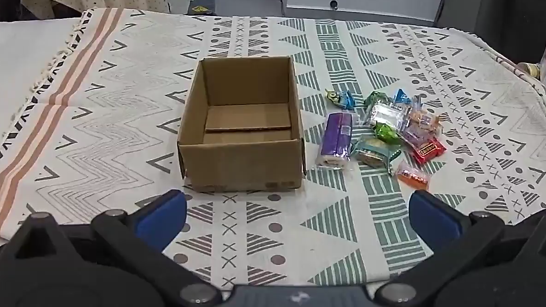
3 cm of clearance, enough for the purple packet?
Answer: No.
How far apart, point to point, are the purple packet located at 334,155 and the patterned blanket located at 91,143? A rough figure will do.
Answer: 39 cm.
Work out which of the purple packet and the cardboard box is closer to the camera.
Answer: The cardboard box.
